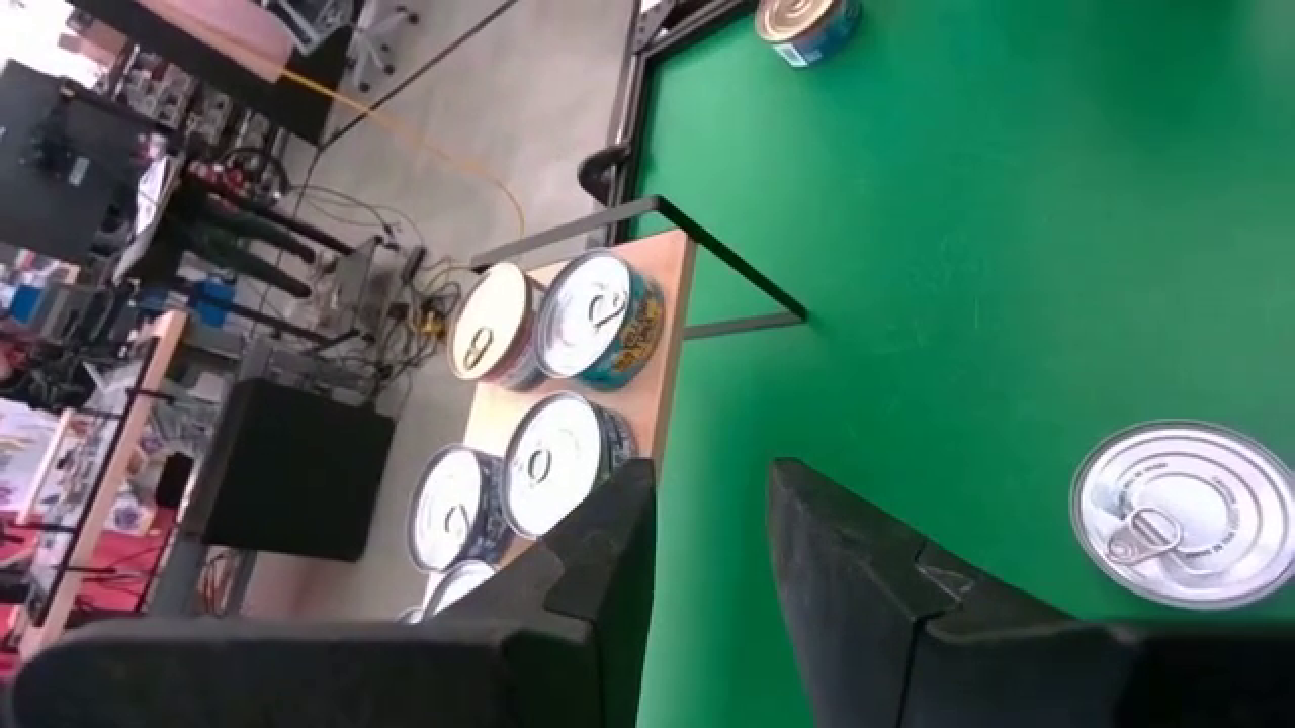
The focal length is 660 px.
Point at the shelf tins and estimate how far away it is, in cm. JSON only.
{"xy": [599, 320], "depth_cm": 38.8}
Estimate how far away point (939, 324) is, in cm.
43.4
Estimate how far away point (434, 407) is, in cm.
255.9
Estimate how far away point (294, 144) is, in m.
4.71
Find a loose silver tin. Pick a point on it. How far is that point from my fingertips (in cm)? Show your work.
Where the fingertips would meet: at (714, 484), depth ≈ 11.0 cm
Loose silver tin: at (1170, 514), depth ≈ 29.9 cm
Forward = object depth − fingertip depth = 29.9 − 11.0 = 18.9 cm
Right of the fingertips ≈ 22.9 cm
Down from the fingertips ≈ 4.8 cm
Straight-line distance = √(forward² + right² + down²) = √(18.9² + 22.9² + 4.8²) = 30.1 cm
